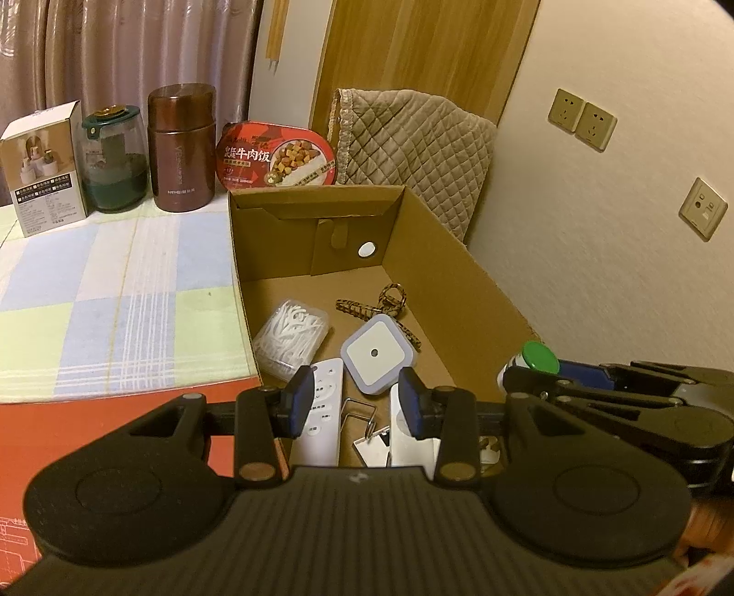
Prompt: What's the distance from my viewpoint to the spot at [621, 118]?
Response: around 48.0 centimetres

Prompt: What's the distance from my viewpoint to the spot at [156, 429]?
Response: around 7.6 centimetres

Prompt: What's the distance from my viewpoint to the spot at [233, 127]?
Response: around 49.6 centimetres

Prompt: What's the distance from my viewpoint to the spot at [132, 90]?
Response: around 94.5 centimetres

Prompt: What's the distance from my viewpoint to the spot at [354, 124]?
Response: around 58.3 centimetres

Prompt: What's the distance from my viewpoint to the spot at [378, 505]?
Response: around 5.2 centimetres

